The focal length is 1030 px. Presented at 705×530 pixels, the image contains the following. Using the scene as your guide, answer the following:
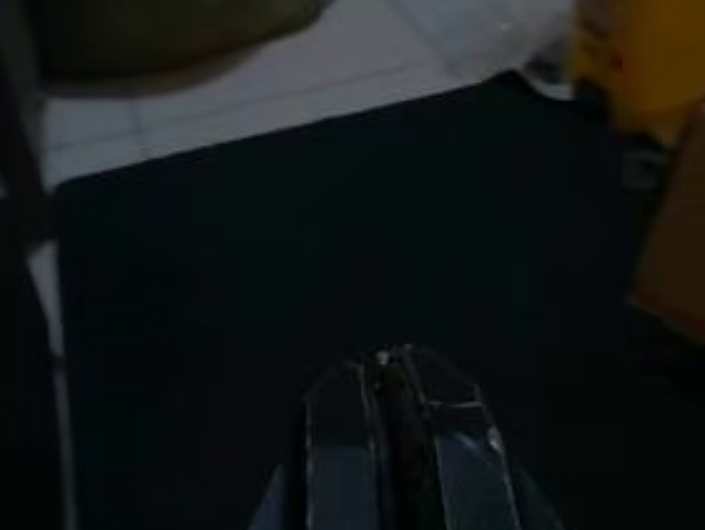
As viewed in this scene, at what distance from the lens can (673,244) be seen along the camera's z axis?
1.095 meters

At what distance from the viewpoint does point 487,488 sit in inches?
3.22

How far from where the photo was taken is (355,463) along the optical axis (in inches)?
3.28

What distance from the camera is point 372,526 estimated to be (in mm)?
78

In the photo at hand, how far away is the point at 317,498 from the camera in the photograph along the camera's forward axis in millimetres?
80
